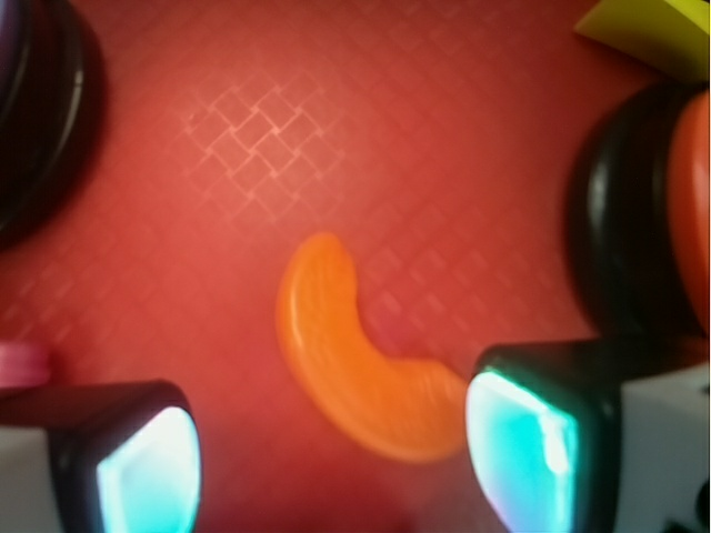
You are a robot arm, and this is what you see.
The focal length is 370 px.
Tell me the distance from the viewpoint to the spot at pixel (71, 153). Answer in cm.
Roughly 9.0 cm from the viewpoint.
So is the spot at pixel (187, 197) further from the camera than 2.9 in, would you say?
yes
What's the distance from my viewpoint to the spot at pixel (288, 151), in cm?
Somewhere near 9.6 cm.
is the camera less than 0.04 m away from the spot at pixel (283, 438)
no
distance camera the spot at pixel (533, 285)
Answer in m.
Roughly 0.097 m.
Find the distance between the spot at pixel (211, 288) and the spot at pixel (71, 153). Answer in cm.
The distance is about 5.1 cm.
